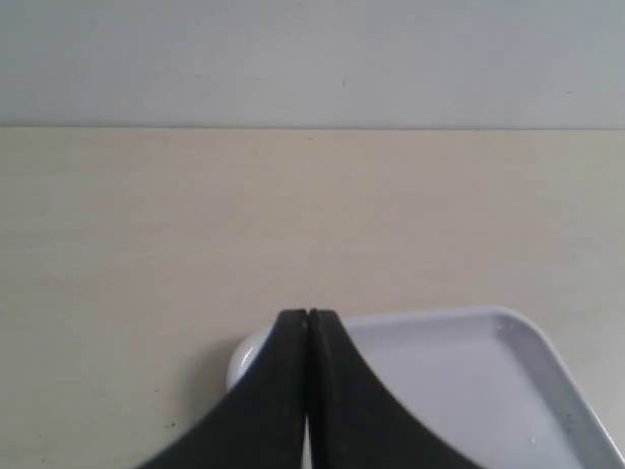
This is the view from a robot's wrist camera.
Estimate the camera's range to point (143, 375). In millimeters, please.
250 mm
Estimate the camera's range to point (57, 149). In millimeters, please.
340 mm
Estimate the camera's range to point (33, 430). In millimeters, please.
221 mm
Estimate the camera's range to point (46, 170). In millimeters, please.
325 mm
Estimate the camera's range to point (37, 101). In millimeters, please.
339 mm
